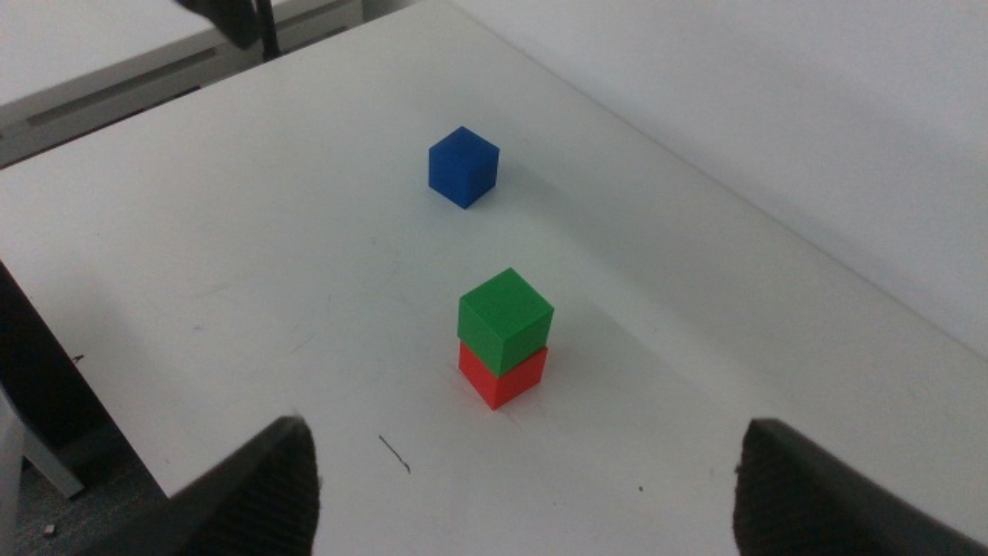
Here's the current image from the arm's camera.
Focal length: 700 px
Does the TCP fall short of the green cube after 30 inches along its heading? no
